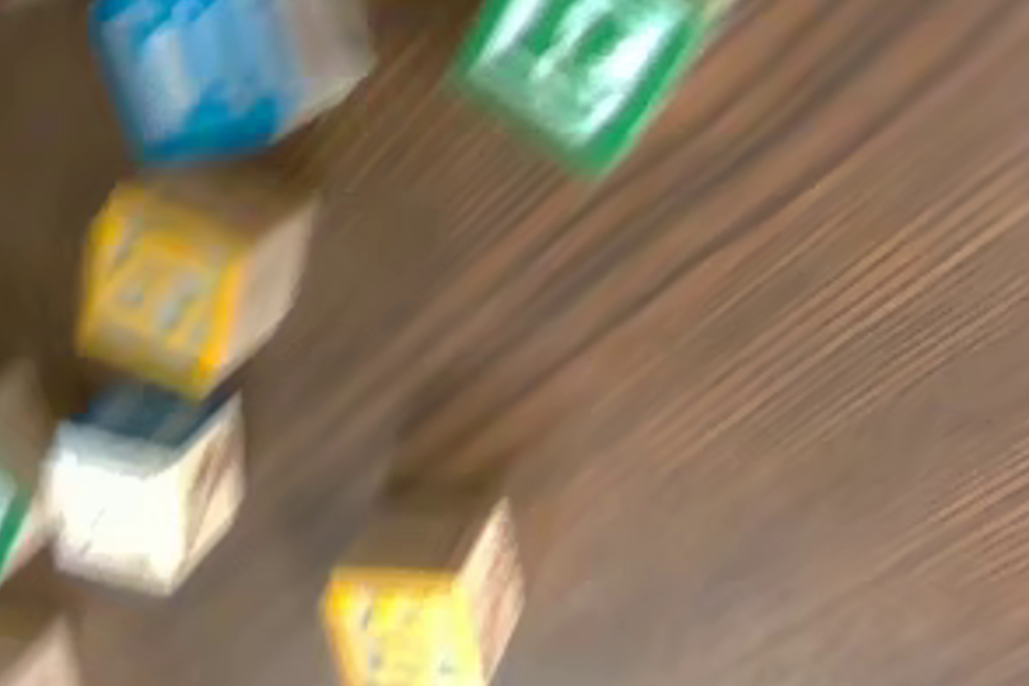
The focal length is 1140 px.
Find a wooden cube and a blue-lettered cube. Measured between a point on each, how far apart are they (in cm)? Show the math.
Wooden cube: at (428, 589), depth ≈ 22.9 cm
Blue-lettered cube: at (225, 22), depth ≈ 19.1 cm
Difference in the image plane ≈ 11.0 cm
Depth difference = 22.9 - 19.1 = 3.8 cm
Total distance = √(difference in the image plane² + depth difference²) = √(11.0² + 3.8²) = 11.6 cm
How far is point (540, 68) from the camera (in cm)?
18.0
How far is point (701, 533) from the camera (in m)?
0.24
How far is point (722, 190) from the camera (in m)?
0.21
